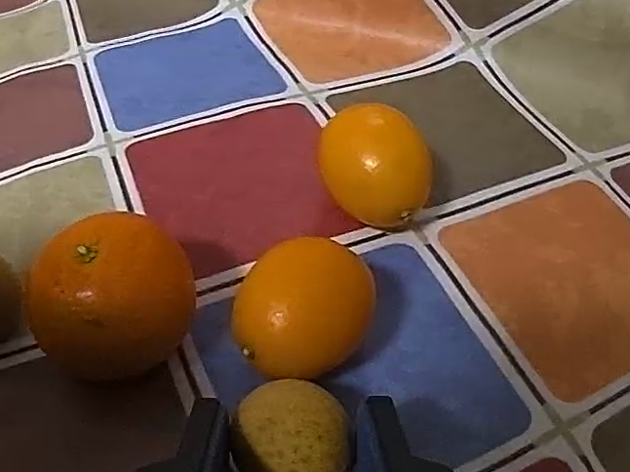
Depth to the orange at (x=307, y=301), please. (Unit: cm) 13.2
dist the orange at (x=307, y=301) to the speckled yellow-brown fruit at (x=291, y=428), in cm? 2.9
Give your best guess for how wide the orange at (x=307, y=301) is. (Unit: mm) 34
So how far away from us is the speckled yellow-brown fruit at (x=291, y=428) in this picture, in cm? 11.6
